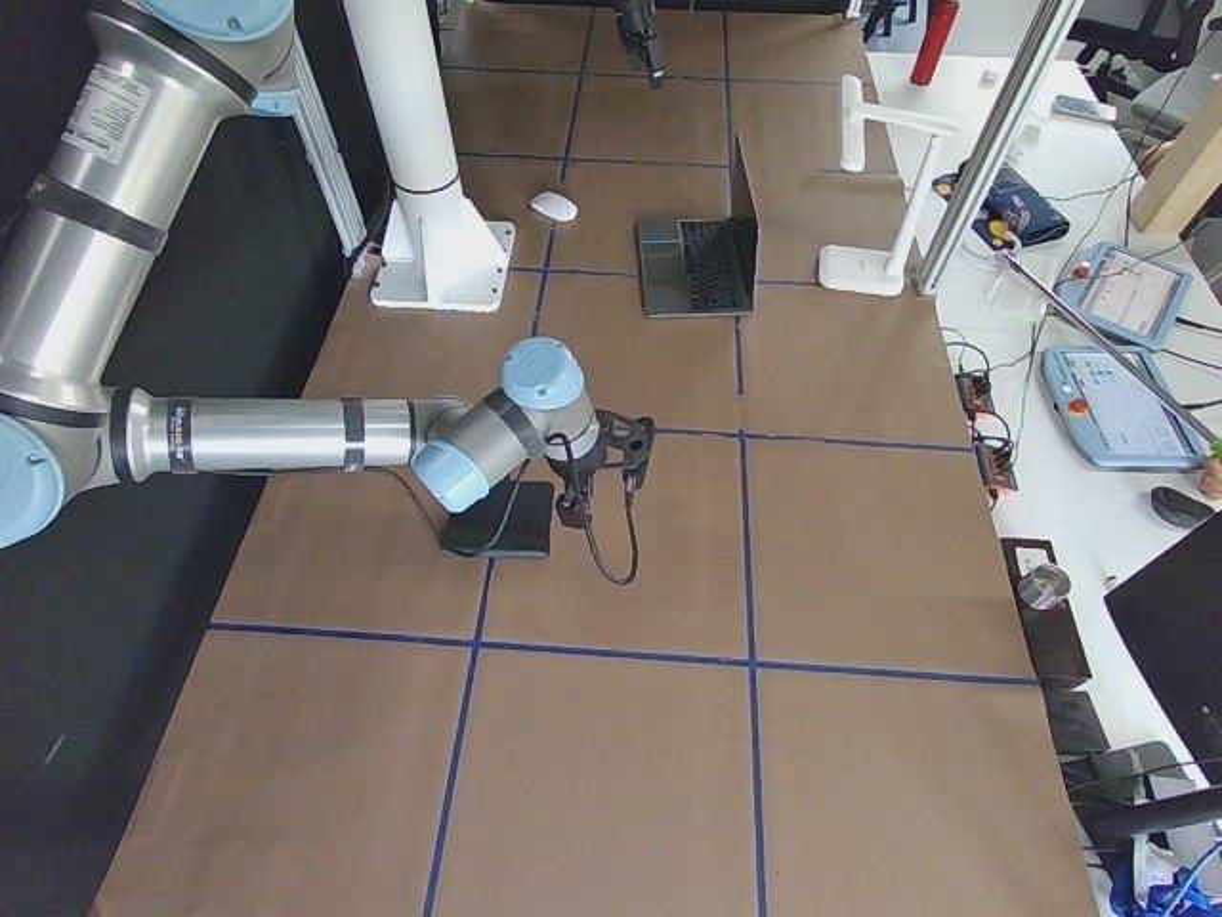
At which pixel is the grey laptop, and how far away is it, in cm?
(709, 264), 149.5 cm
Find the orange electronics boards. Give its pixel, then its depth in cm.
(995, 457), 129.0 cm
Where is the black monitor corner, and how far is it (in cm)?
(1169, 612), 89.9 cm
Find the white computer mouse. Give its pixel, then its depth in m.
(558, 207), 1.571 m
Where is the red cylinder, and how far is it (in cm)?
(938, 29), 200.6 cm
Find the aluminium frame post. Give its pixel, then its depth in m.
(1047, 31), 1.020 m
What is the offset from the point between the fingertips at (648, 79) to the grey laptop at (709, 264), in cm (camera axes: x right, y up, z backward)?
13.5, -33.8, -10.6
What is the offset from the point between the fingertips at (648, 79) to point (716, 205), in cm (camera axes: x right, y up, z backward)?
17.0, -16.9, -23.0
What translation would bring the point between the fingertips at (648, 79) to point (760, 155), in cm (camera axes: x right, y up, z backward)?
29.5, -1.0, -34.0
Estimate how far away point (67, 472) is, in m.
0.556
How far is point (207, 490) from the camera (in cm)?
117.7
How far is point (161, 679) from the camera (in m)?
1.099
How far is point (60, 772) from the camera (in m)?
0.896
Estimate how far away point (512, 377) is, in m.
0.690
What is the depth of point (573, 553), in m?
1.109
